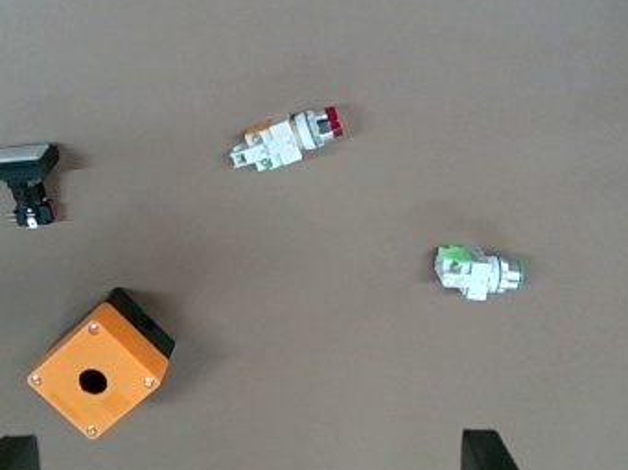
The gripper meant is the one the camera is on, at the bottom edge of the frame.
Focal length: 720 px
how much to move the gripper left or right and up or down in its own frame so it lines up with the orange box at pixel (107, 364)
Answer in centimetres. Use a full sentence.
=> To center the orange box at pixel (107, 364) on the tool axis, the gripper moves 13.5cm left and 10.8cm down.
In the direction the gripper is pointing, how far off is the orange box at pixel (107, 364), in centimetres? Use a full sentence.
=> In the pointing direction, the distance still to close between the jaws and the orange box is 36.2cm.
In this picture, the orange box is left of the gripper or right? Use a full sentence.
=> In the photo, the orange box is found to the left of the gripper.
